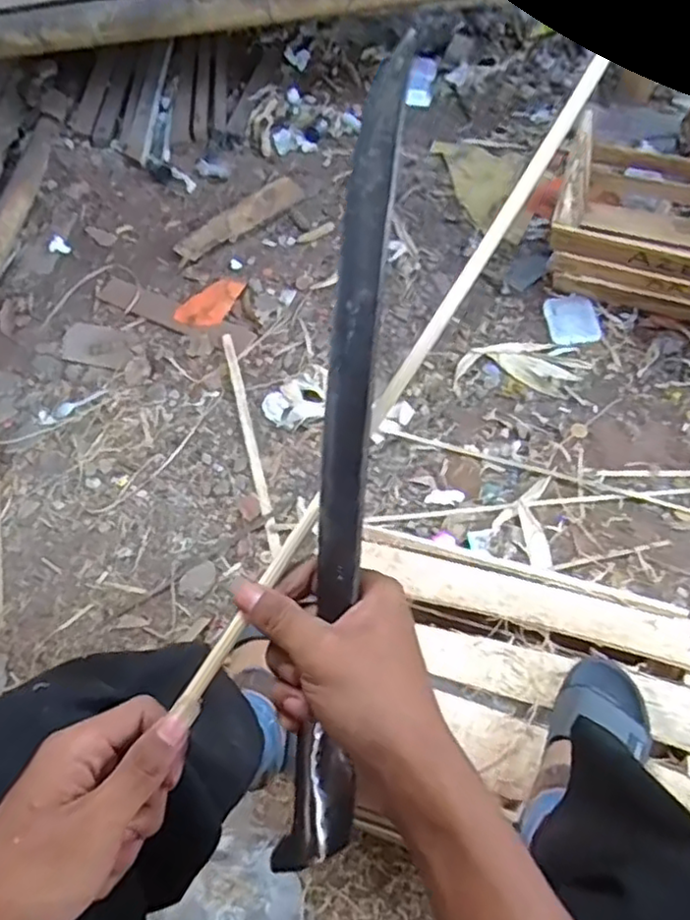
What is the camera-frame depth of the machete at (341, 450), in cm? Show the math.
Edge pixels: (401, 38), (308, 868)
Actual size across the line of sight ≈ 40.9 cm
Size in the image = √((401 − 308)² + (868 − 38)²) = 835 px
Focal length ≈ 670 px
Distance from the camera = focal length × actual size / size in the image = 670 × 40.9 / 835 = 32.8 cm
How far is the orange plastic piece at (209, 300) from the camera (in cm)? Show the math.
Edge pixels: (179, 323), (244, 282)
Actual size across the line of sight ≈ 21.6 cm
Size in the image = √((244 − 179)² + (323 − 282)²) = 77 px
Distance from the camera = focal length × actual size / size in the image = 670 × 21.6 / 77 = 187.9 cm
